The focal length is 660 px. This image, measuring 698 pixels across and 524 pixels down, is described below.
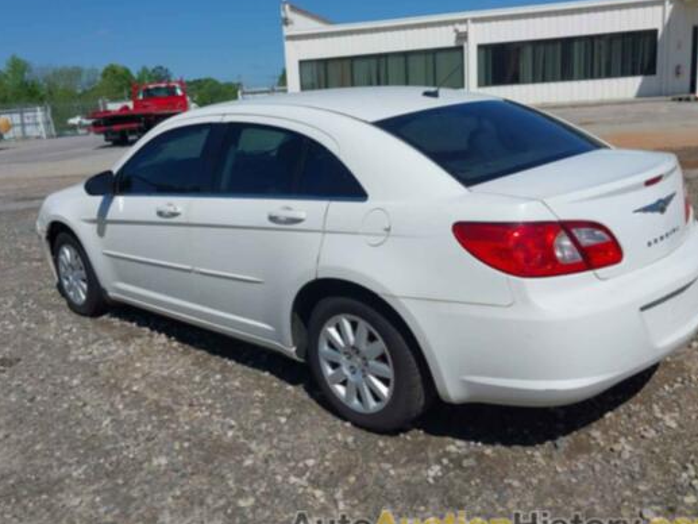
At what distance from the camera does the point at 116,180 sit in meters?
4.53

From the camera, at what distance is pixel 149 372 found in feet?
13.7

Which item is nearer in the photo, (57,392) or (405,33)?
(57,392)

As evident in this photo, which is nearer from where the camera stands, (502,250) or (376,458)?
(502,250)

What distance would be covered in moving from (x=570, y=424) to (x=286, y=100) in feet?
7.49

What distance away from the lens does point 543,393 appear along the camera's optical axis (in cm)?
269

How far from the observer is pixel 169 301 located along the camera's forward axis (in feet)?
13.9

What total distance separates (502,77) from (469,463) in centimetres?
2915

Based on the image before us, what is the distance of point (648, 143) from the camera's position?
12.9 metres

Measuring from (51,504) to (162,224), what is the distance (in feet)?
5.76

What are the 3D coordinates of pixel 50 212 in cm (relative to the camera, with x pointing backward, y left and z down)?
(-511, 236, -39)

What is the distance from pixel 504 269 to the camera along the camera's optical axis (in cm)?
262

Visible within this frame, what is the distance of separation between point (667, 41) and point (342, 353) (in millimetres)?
29943

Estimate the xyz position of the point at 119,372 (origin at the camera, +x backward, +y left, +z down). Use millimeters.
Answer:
(-4203, 1479, 709)

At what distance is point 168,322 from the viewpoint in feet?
16.5

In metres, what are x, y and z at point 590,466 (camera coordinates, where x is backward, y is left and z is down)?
(-2.96, -1.06, 0.89)

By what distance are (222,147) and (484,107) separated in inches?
59.7

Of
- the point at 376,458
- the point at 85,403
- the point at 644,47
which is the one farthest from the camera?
the point at 644,47

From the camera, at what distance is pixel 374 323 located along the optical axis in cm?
302

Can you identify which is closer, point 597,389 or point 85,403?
point 597,389

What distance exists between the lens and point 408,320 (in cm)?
288

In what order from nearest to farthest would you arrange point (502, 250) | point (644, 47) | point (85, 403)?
point (502, 250)
point (85, 403)
point (644, 47)

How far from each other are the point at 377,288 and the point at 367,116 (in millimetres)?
917
